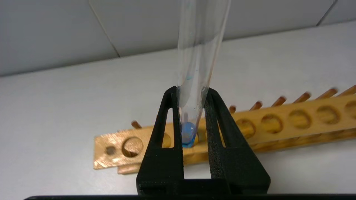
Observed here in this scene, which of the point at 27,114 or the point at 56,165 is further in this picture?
the point at 27,114

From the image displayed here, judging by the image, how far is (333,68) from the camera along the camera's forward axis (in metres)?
0.312

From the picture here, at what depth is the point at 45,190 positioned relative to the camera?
266 millimetres

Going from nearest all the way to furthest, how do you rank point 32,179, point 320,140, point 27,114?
point 320,140
point 32,179
point 27,114

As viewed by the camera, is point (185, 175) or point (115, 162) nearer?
point (115, 162)

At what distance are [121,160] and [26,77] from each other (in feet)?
1.107

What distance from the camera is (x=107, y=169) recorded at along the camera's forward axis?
0.889 ft

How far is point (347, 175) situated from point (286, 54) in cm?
21.2

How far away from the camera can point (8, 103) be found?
1.144 ft

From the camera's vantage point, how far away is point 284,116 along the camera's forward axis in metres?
0.190

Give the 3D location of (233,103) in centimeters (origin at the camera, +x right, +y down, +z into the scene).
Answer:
(9.6, 0.9, 30.0)

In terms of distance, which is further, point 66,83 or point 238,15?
point 66,83

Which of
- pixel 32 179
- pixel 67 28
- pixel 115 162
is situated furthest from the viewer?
pixel 67 28

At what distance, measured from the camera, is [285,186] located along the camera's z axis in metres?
0.237

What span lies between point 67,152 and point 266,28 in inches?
16.87

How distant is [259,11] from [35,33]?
0.393 m

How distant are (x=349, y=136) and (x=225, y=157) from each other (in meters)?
0.280

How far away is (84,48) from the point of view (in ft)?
1.146

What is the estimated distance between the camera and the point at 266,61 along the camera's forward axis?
1.091 ft

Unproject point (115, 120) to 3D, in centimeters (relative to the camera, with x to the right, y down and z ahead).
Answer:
(-10.4, 3.7, 30.8)

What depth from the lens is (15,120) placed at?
12.93 inches

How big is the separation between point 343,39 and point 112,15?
1.400 ft

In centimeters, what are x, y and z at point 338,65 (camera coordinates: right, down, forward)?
(28.7, -5.9, 31.4)
